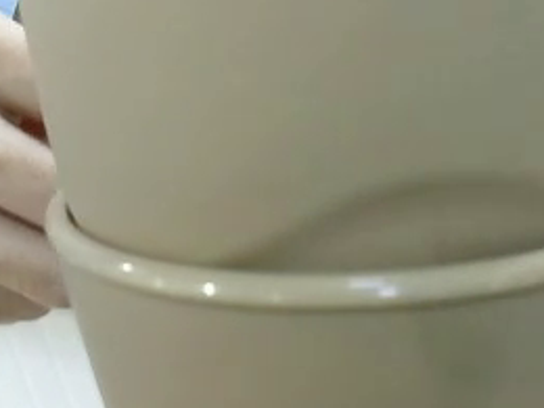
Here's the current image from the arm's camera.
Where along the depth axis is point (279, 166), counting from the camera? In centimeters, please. 6.1
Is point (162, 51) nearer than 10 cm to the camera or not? Yes.
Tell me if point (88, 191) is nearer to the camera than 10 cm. Yes.
